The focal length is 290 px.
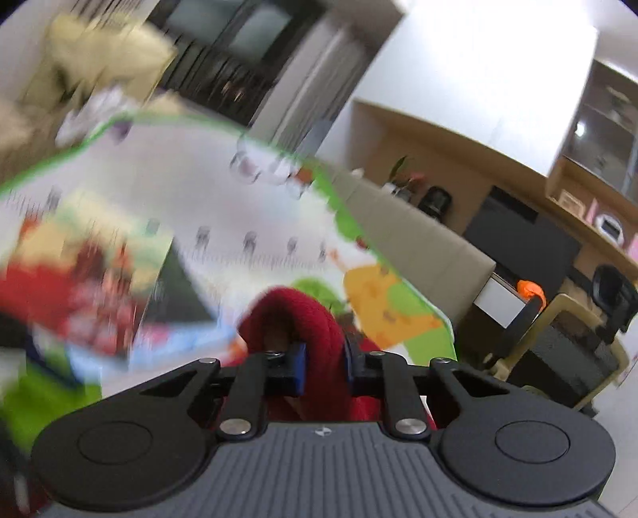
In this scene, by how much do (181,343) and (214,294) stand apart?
4.96 inches

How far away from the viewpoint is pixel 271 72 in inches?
87.89

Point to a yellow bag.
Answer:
(100,44)

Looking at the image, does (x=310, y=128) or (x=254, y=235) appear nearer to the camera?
(x=254, y=235)

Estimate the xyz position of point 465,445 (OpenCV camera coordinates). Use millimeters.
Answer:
(27, 34, 45)

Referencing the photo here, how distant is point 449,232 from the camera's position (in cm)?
138.1

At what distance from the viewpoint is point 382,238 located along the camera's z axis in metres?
1.600

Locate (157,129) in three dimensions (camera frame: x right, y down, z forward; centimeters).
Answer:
(-34.2, -29.1, 50.0)

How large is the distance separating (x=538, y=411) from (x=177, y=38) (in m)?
2.757

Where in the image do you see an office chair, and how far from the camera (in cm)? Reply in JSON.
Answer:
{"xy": [558, 339], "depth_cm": 77.8}

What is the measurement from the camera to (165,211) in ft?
1.627

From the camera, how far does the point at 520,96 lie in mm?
1203

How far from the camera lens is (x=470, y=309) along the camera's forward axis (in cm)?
131.4

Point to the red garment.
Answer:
(307, 315)

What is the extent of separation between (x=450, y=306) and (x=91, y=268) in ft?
4.565

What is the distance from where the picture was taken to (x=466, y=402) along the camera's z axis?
0.061 metres

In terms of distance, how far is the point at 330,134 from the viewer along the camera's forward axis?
2.038m

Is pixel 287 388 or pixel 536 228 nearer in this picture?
pixel 287 388

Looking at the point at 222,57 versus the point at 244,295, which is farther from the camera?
the point at 222,57

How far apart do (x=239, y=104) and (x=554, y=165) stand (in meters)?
2.429
